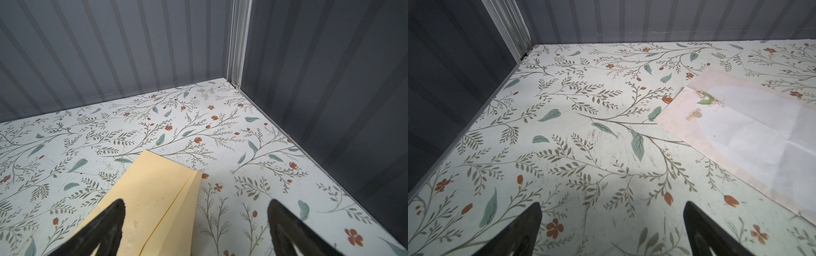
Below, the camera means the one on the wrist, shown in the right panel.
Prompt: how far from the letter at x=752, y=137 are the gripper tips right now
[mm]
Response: It's 190 mm.

